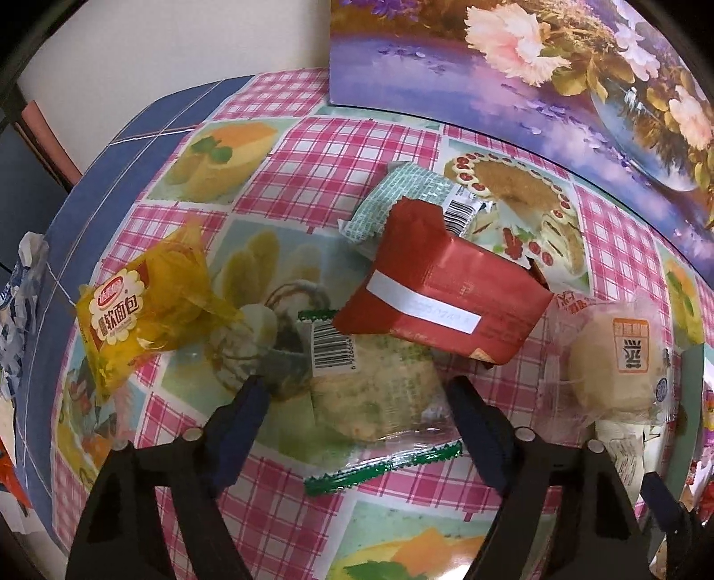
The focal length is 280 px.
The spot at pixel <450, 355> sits 12 cm from the camera.
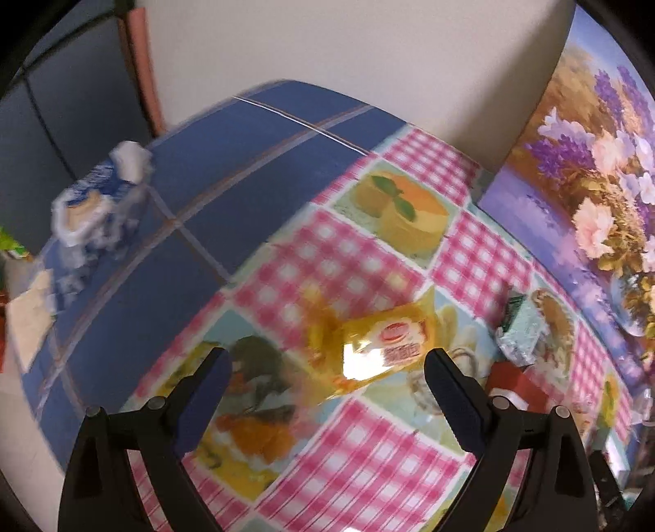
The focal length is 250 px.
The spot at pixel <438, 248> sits 23 cm from the camera.
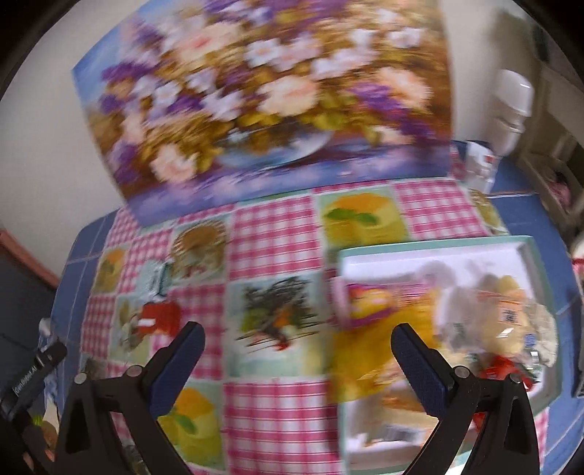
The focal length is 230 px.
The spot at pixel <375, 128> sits 25 cm from the camera.
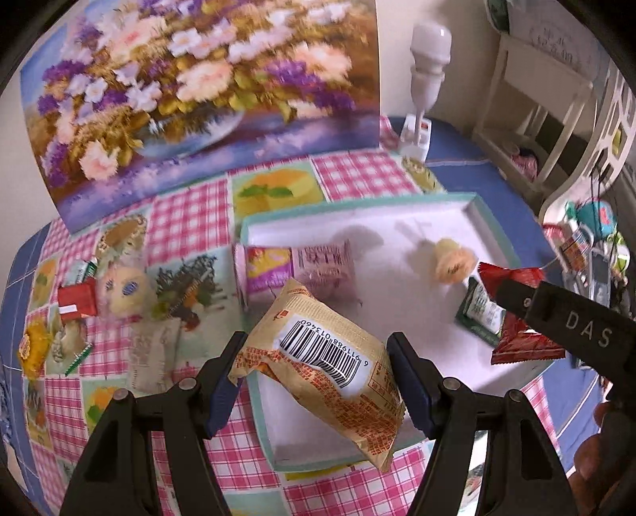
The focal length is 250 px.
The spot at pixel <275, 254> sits 20 cm from the camera.
